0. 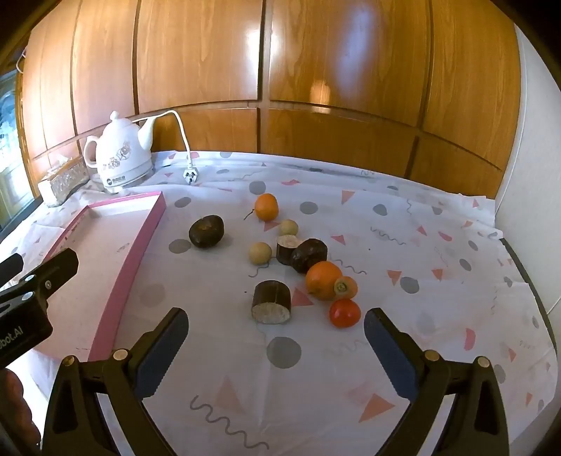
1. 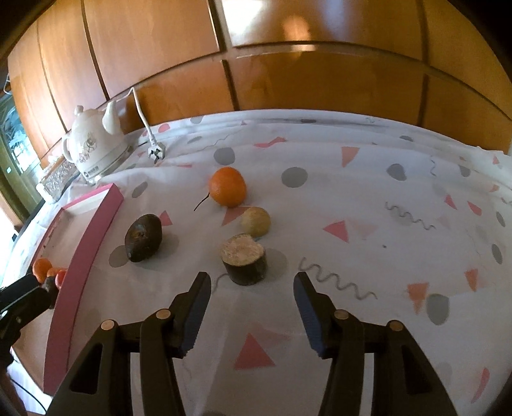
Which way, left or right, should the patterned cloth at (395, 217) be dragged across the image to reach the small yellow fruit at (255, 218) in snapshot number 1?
left
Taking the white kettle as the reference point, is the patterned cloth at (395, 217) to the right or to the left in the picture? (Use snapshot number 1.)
right
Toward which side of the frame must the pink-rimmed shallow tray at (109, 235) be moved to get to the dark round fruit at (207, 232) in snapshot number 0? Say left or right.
right
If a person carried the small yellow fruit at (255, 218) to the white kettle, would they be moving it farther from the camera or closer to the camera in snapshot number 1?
farther
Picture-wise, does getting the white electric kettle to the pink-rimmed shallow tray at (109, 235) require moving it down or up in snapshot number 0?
down
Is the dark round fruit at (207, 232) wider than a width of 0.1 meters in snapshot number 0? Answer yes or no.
No.
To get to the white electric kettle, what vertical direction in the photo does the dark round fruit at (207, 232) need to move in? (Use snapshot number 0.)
up
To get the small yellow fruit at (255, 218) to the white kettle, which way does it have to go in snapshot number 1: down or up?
up
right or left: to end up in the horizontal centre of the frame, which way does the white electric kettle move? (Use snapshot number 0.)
right
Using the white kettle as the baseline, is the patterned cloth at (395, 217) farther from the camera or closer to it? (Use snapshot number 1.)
closer
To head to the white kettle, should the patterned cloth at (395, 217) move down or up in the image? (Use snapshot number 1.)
up
